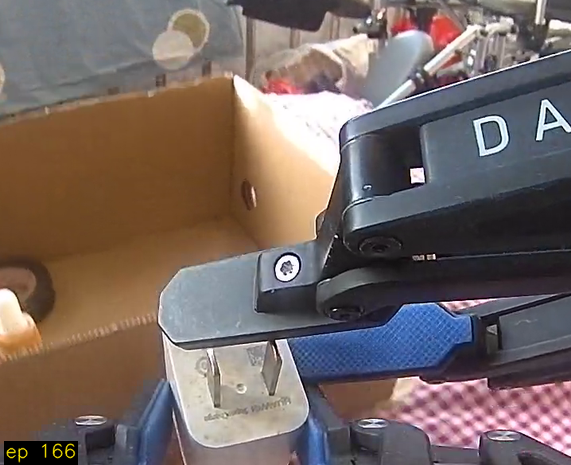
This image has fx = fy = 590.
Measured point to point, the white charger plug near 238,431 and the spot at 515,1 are 47 inches apart.
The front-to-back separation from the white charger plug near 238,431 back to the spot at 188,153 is 11 inches.
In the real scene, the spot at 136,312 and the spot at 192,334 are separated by 10 inches, point to point.
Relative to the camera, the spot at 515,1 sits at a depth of 42 inches.
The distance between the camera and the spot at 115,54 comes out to 59 inches.
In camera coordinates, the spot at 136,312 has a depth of 14 inches.
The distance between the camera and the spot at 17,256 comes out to 15 inches.
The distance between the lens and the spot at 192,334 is 4 inches.
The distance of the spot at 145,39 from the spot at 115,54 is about 4 inches.
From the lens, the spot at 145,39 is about 60 inches away.
